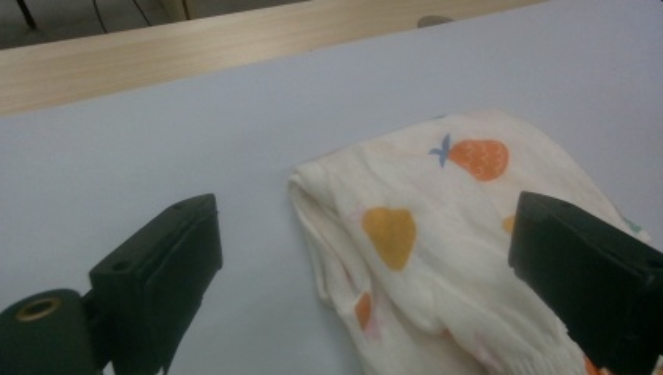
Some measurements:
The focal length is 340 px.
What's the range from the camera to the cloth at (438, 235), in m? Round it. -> Depth: 0.15 m.
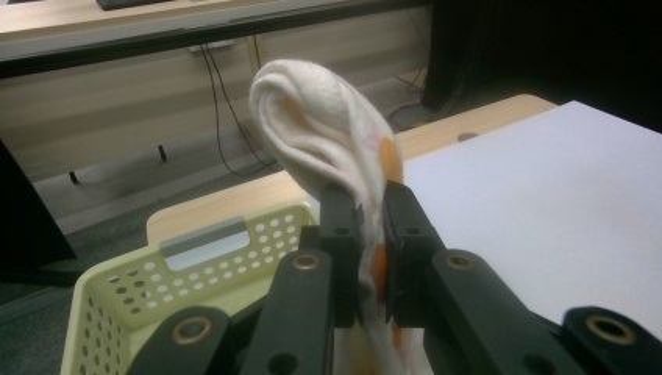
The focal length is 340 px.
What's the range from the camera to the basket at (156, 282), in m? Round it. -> Depth: 0.32 m.
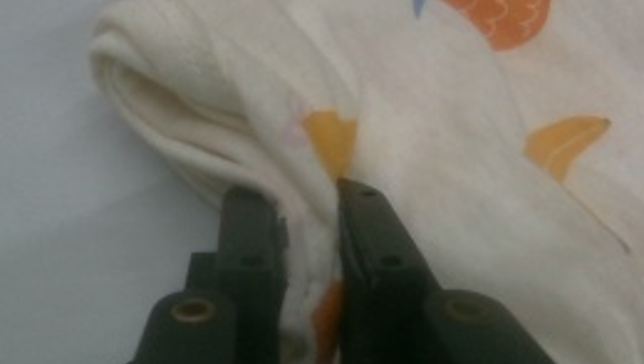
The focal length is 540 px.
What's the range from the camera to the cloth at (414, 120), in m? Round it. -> Depth: 0.10 m.
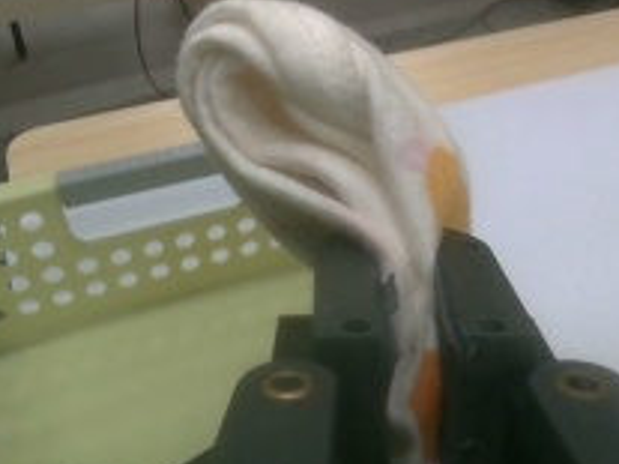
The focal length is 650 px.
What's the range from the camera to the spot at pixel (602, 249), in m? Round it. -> Depth: 0.36 m.
